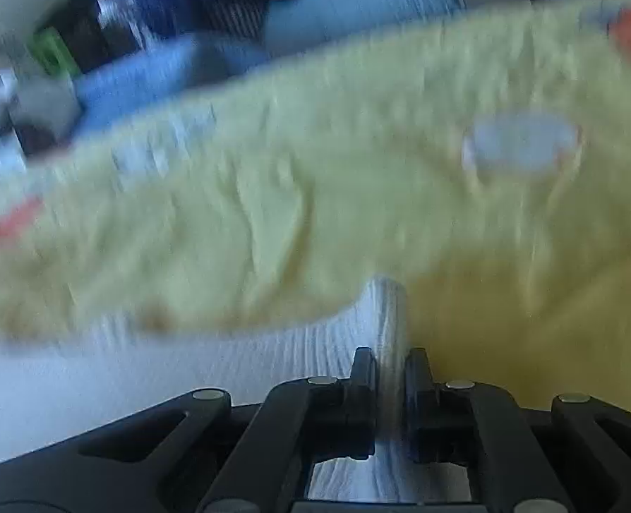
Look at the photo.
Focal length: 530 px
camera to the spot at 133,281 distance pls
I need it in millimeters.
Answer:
280 millimeters
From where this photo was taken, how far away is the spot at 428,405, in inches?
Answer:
3.6 inches
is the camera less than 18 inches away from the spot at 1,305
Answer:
Yes
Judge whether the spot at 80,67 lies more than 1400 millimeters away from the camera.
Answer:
Yes
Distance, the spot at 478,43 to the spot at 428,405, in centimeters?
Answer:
31.0 centimeters
